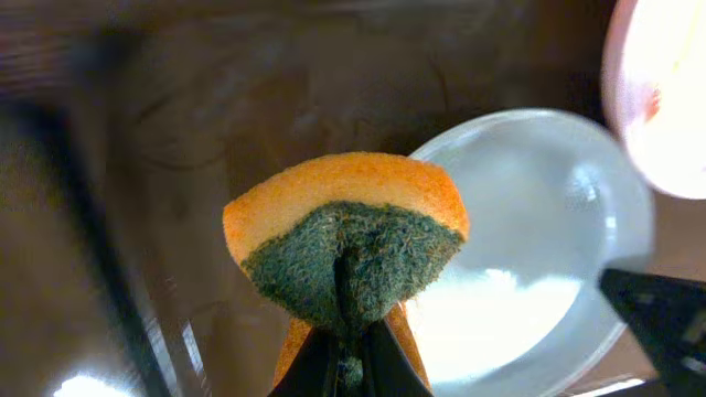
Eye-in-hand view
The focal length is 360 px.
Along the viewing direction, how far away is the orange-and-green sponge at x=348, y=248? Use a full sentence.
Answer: The distance between the lens and the orange-and-green sponge at x=348, y=248 is 75 mm.
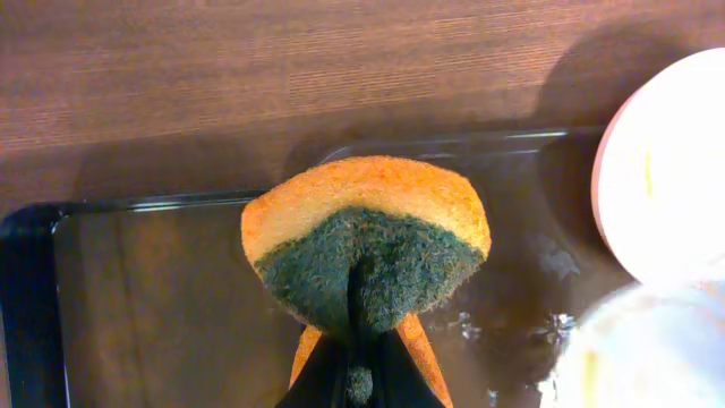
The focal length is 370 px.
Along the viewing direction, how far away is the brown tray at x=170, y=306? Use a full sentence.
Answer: The distance between the lens and the brown tray at x=170, y=306 is 272 mm.
